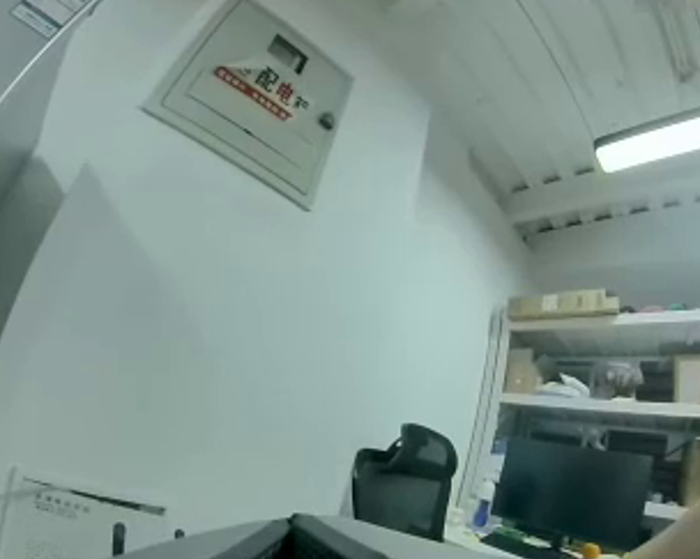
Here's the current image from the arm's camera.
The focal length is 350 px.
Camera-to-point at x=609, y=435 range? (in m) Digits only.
1.83
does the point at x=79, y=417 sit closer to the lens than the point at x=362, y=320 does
yes
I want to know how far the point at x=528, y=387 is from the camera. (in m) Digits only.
1.73
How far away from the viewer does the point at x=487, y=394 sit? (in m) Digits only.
1.81
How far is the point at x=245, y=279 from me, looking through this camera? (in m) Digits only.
0.76
